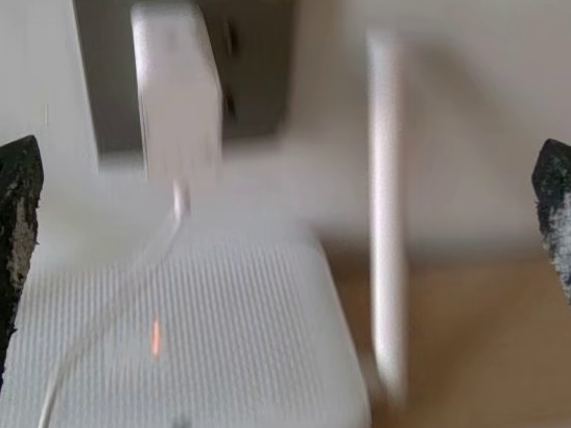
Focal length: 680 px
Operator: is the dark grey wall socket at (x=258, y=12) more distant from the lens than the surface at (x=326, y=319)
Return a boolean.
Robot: false
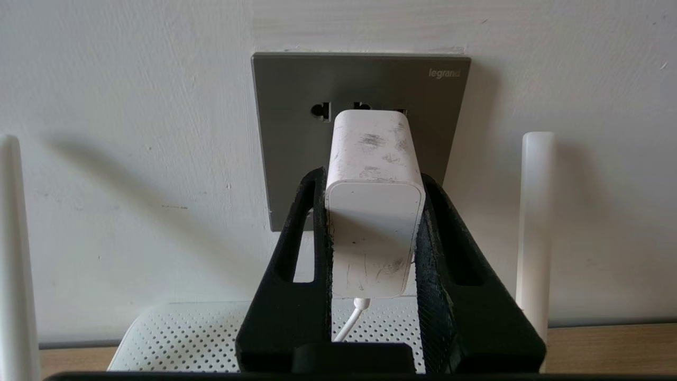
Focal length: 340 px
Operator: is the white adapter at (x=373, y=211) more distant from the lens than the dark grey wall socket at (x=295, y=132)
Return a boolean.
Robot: false
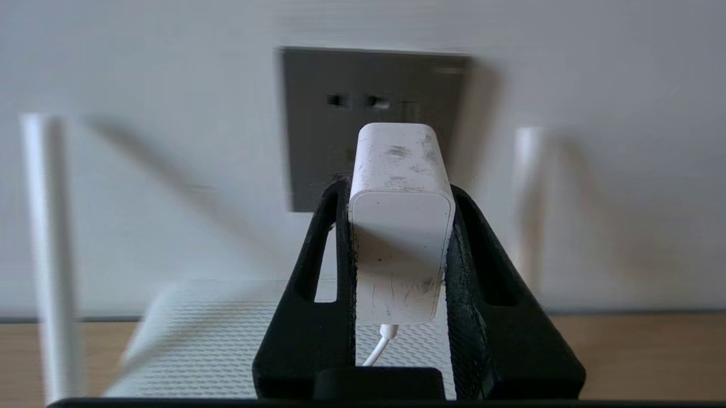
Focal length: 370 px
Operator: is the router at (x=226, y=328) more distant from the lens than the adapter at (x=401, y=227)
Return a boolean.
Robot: true
